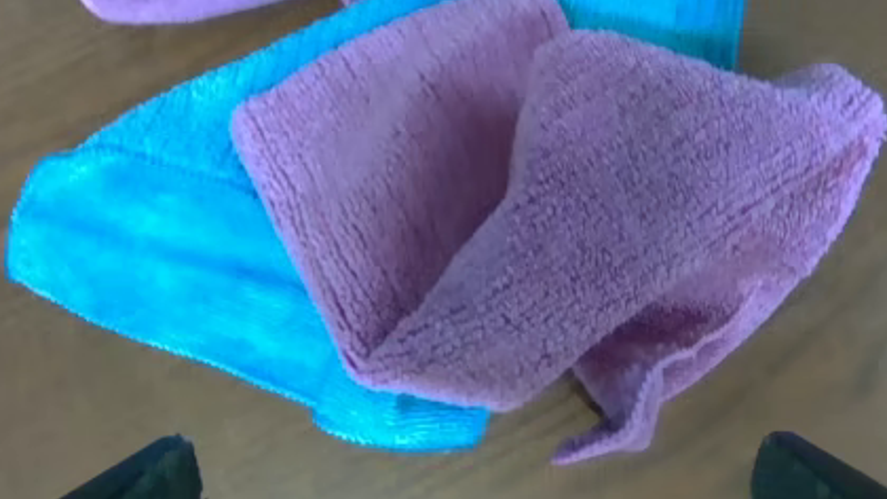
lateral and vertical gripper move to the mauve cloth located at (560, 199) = 2.3 cm right; 0.8 cm up
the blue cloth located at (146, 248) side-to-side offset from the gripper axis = 12.0 cm left
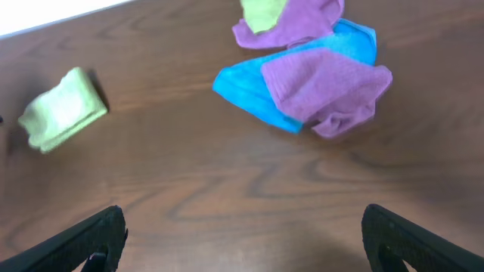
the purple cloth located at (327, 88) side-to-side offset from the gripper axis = 12.1 cm right
